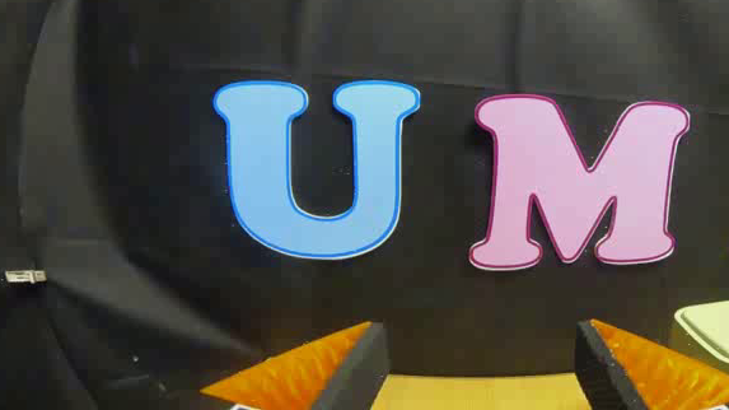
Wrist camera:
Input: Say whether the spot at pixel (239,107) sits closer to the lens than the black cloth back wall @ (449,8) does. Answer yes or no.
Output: no
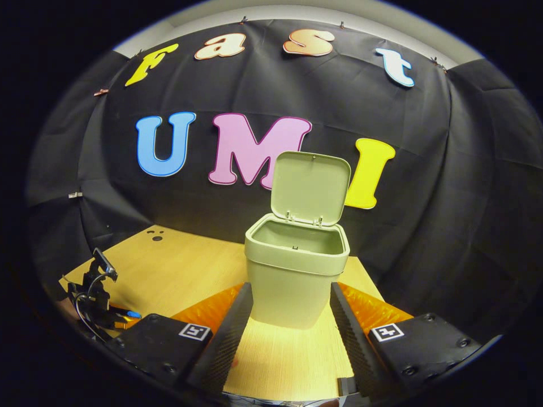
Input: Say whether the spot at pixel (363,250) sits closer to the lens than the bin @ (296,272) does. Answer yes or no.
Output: no
